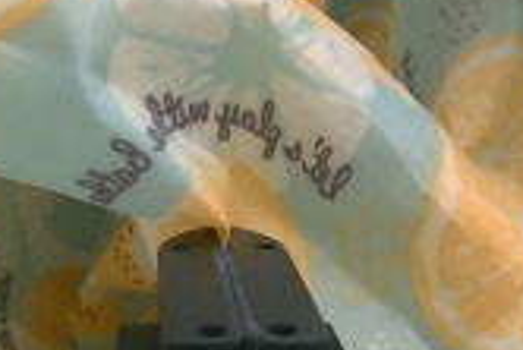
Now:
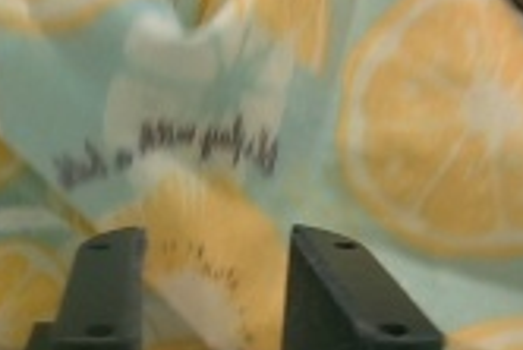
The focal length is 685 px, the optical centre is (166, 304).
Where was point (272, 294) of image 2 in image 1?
out of view
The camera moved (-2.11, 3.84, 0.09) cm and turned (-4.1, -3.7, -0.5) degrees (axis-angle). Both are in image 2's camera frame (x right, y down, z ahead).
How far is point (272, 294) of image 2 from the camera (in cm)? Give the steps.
Match in image 1: out of view, so can't triangulate
Depth ≈ 14.5 cm
